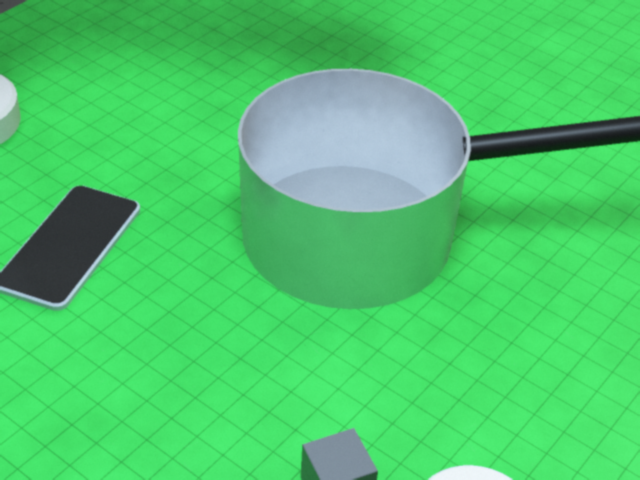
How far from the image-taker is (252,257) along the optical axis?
1.009m

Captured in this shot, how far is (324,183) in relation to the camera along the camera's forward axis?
3.601 feet

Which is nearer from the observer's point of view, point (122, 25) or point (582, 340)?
point (582, 340)

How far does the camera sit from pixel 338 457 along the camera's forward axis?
815mm

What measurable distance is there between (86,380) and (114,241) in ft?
0.517

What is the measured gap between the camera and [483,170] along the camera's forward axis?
1.129 meters

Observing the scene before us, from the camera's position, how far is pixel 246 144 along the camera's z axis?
1007 millimetres

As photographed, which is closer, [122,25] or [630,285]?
[630,285]

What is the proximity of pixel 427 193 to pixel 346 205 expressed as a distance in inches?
3.14

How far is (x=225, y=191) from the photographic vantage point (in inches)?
42.87

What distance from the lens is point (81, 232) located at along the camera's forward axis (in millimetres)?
1027

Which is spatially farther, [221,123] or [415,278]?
[221,123]

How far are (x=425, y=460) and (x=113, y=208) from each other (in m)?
0.384

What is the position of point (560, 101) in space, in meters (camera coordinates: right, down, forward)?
(0.259, -0.149, 1.220)

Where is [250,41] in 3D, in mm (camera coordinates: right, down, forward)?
(-79, -224, 1281)

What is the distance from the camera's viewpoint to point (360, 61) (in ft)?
4.136

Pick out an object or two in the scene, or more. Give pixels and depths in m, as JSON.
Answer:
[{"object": "phone", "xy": [67, 247], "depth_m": 1.011}]

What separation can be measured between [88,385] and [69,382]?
0.052 ft
